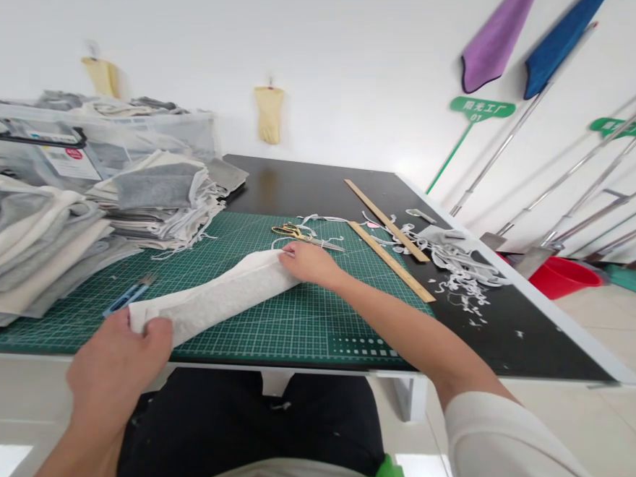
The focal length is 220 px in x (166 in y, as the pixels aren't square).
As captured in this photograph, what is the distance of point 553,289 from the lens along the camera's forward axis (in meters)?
1.639

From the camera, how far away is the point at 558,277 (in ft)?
5.257

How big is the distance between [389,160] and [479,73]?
557 millimetres

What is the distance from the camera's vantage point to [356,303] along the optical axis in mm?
311

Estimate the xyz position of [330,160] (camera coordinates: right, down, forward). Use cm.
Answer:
(7.5, -63.6, 133.2)

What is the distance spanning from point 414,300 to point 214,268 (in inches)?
15.40

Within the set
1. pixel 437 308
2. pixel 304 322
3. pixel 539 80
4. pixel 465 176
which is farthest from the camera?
pixel 465 176

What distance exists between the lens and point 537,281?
1608mm

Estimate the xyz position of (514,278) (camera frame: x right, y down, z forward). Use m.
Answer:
(0.477, 0.128, 0.552)

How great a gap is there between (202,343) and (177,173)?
416 millimetres

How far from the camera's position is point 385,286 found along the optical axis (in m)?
0.445

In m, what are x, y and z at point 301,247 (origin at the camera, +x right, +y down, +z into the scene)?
(-0.027, 0.019, 0.356)

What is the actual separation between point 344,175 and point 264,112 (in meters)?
0.553

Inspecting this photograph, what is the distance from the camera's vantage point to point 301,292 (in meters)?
0.403

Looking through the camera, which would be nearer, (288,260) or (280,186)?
(288,260)

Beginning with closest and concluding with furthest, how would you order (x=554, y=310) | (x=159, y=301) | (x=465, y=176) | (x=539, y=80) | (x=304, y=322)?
1. (x=159, y=301)
2. (x=304, y=322)
3. (x=554, y=310)
4. (x=539, y=80)
5. (x=465, y=176)

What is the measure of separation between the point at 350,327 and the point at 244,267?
0.215 m

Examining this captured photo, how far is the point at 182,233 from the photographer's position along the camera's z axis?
489mm

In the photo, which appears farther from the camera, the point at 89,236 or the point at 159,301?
the point at 89,236

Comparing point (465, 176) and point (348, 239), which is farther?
point (465, 176)

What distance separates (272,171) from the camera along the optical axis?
51.33 inches

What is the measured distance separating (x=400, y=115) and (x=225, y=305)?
1.370m

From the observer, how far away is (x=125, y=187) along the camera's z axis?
14.93 inches
